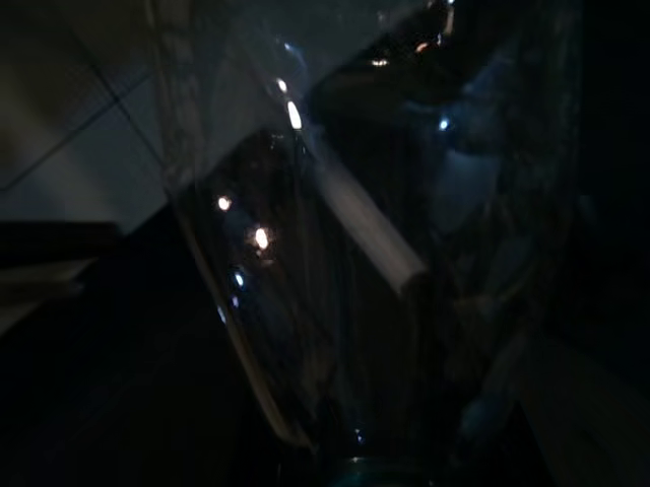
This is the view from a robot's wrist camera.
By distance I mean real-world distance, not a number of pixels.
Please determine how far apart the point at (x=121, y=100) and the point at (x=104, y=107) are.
3.4 cm

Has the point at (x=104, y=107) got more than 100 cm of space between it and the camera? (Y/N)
N

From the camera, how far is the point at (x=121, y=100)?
73.6 cm

